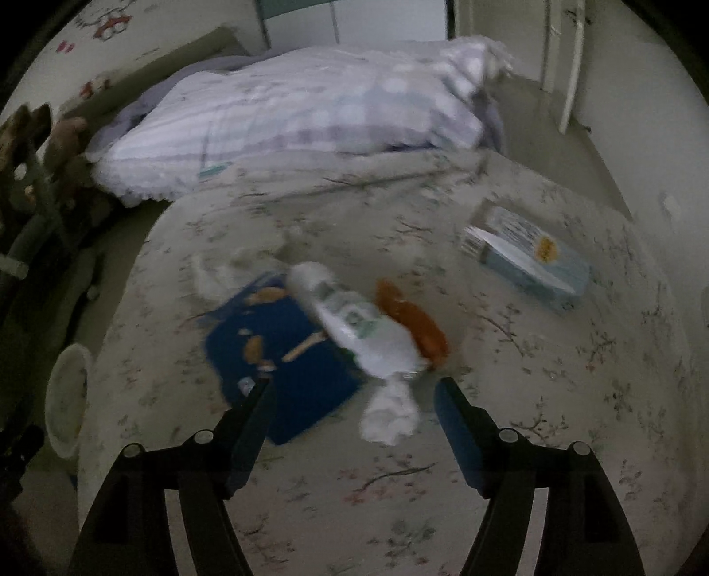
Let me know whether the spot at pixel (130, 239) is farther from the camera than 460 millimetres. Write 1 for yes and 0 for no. 1
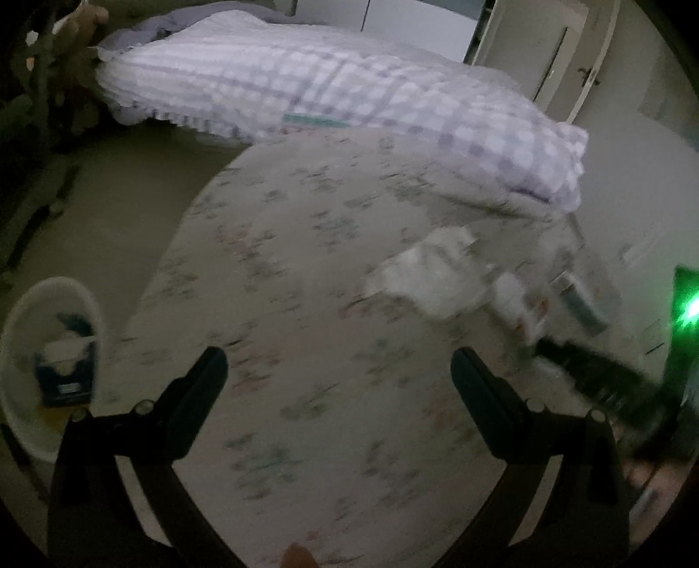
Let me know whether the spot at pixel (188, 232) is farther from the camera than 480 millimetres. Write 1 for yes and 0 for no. 0
